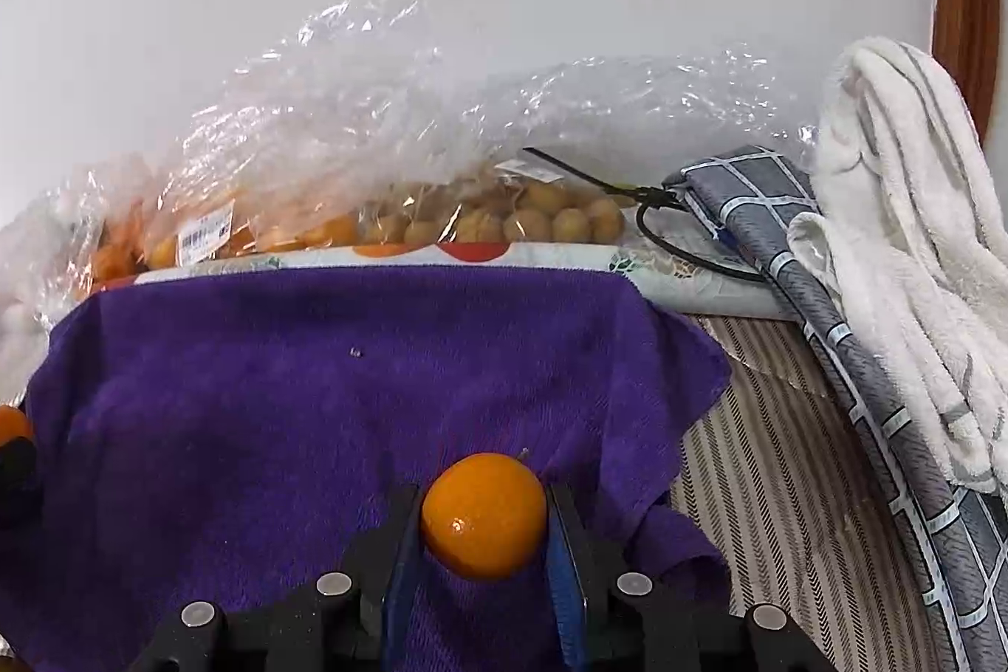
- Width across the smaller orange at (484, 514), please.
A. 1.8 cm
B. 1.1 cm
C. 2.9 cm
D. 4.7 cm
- C
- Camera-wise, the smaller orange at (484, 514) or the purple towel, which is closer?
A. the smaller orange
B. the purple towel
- A
